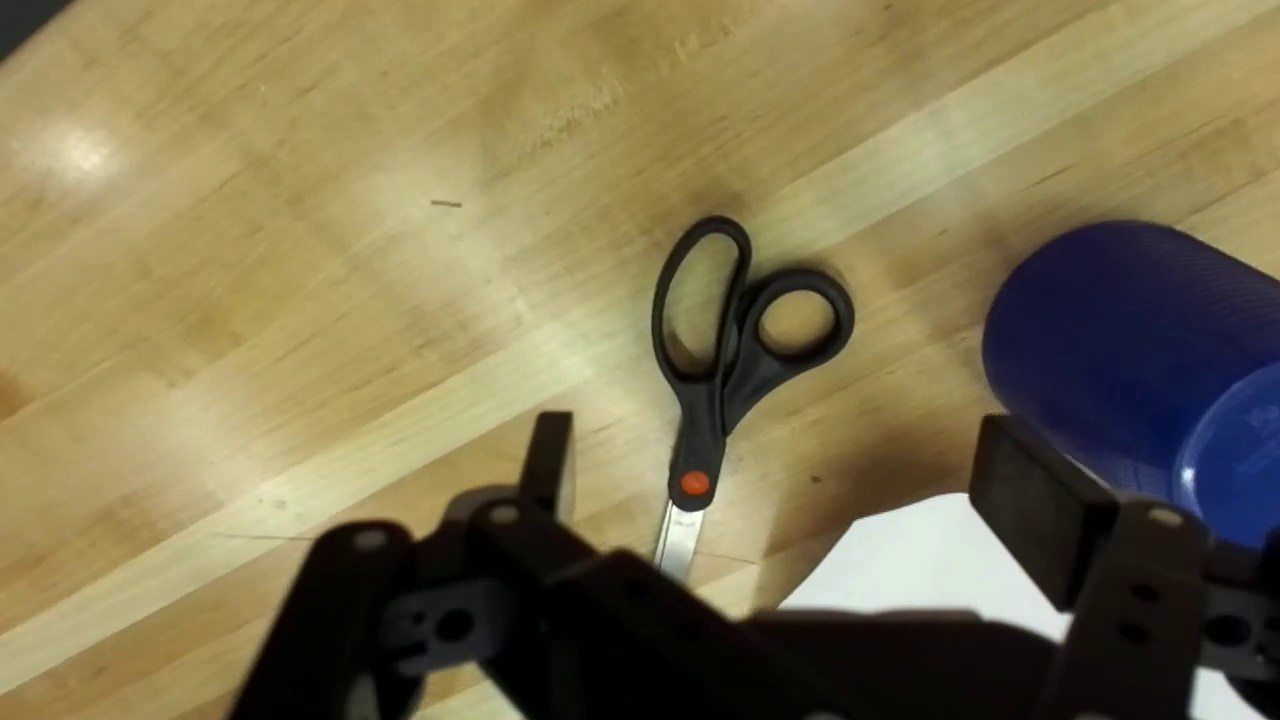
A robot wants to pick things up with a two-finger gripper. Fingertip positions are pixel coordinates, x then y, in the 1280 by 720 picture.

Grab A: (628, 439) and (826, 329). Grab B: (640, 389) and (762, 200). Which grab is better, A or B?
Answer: B

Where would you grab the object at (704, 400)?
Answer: [[633, 343], [867, 341]]

